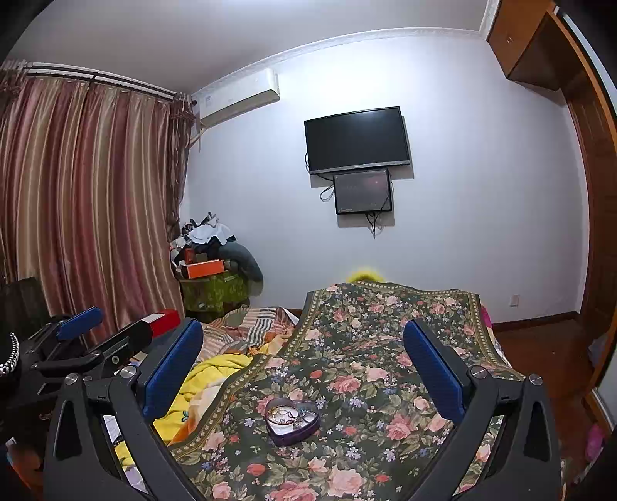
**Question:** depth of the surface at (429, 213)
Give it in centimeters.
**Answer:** Approximately 146.8 cm.

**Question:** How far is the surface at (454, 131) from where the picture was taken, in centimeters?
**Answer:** Approximately 127.4 cm.

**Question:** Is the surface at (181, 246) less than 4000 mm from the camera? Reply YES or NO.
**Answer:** YES.

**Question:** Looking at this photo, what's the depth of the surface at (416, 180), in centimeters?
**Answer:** Approximately 146.3 cm.

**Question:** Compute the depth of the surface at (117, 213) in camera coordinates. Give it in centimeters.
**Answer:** Approximately 148.5 cm.

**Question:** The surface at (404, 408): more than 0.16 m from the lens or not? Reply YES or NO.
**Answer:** YES.

